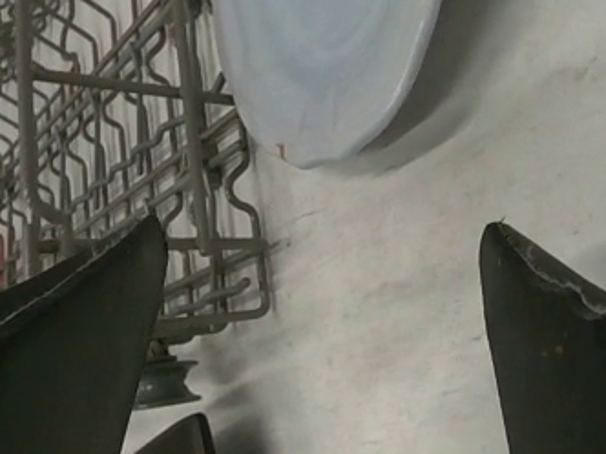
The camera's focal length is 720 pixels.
Query: Which way does the rack at pixel <92, 110> travel if it's shoved inward, toward the photo's middle, left or right?
A: left
B: right
Result: B
Query: Which vertical edge of the frame is the closest one to the rack at pixel <92, 110>, right or left?
A: left
B: right
Result: A
